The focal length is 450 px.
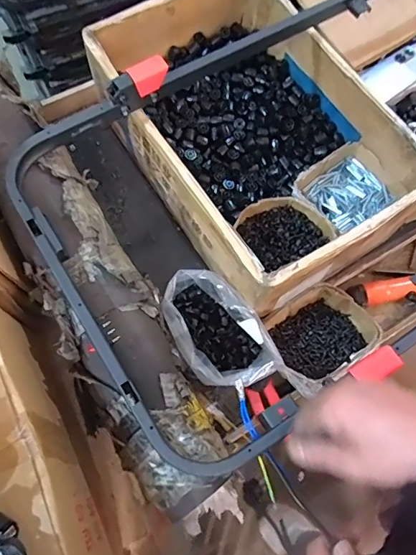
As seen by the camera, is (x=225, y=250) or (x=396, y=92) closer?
(x=225, y=250)

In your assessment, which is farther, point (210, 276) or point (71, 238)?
point (210, 276)

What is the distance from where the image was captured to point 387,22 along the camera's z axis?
876 millimetres

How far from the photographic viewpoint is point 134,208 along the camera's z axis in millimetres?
841

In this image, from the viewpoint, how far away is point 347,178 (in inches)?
32.06

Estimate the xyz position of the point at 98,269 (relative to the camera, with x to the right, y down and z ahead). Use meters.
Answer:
(-0.139, -0.010, 0.576)

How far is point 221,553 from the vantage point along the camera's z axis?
48.12 inches

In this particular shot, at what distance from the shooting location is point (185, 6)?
78.7 centimetres

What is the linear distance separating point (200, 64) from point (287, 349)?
532mm

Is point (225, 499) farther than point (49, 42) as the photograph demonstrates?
No

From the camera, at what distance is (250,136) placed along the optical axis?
0.84 metres

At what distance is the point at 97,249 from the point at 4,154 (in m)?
0.20

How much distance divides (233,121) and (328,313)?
0.39 meters

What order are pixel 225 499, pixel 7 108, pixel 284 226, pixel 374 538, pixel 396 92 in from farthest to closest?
1. pixel 374 538
2. pixel 396 92
3. pixel 284 226
4. pixel 7 108
5. pixel 225 499

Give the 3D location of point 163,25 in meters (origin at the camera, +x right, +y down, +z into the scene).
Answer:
(-0.078, -0.440, 0.795)

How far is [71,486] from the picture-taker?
1.654 ft

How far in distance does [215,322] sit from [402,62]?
62.3cm

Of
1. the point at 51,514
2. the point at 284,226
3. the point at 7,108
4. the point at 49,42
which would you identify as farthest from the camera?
the point at 49,42

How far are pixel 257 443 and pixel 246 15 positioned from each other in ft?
2.62

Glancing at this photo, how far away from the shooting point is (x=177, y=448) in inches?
19.87

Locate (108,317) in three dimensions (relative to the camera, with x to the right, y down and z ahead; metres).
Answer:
(-0.121, 0.049, 0.555)

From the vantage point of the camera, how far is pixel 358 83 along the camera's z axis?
0.72 m

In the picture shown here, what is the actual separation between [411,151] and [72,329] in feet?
1.83
